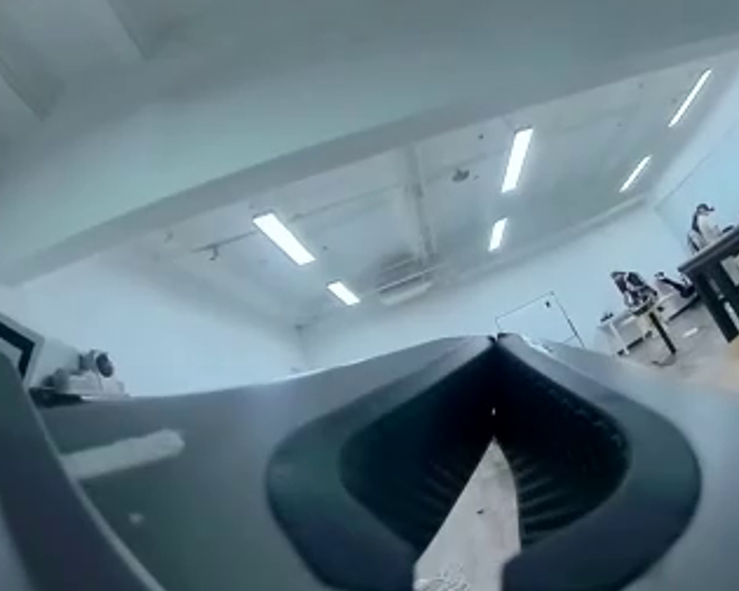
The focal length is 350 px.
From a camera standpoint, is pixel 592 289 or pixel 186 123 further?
pixel 592 289

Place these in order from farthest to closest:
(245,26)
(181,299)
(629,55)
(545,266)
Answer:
(545,266) > (181,299) > (245,26) > (629,55)

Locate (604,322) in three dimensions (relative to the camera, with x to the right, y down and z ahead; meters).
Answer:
(4.200, 0.774, 5.841)

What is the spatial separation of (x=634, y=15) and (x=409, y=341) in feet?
20.375

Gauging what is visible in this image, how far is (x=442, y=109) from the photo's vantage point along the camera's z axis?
1.540 m

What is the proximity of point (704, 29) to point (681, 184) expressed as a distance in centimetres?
467.7

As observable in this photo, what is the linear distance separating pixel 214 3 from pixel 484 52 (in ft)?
6.283

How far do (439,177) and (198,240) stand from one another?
3.179 m

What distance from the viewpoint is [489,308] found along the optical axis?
6.556 meters

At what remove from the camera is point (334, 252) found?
5.764 metres

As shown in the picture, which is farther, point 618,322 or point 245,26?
point 618,322

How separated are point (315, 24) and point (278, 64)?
0.381 m

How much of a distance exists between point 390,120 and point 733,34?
9.310ft

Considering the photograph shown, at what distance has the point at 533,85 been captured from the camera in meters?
1.490

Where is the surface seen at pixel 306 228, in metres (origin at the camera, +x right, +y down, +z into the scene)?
(-0.868, -0.860, 4.935)

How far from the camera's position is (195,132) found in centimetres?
178.2

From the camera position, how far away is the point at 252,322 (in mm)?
6189

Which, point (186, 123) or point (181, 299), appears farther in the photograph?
point (181, 299)

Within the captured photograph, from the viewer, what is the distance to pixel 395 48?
1.676 meters

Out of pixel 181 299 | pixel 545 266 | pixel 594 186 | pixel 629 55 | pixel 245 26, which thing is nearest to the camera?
pixel 629 55

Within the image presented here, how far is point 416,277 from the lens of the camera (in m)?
7.004

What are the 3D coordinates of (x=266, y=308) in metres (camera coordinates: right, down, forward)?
(-1.783, 0.260, 6.640)

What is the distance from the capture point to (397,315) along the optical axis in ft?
23.105
